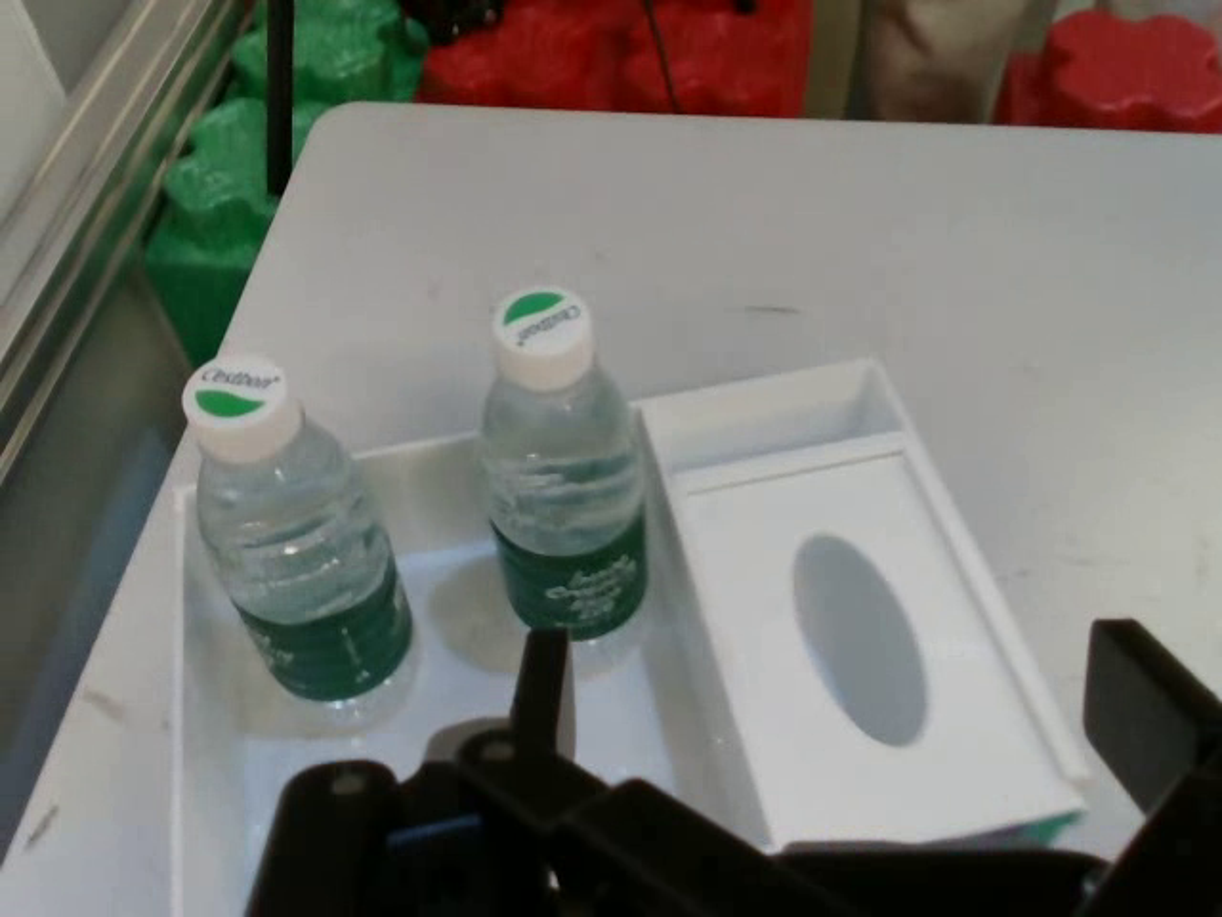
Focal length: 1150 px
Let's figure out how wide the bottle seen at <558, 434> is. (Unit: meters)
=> 0.056 meters
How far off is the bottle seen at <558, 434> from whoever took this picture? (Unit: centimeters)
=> 38.5 centimeters
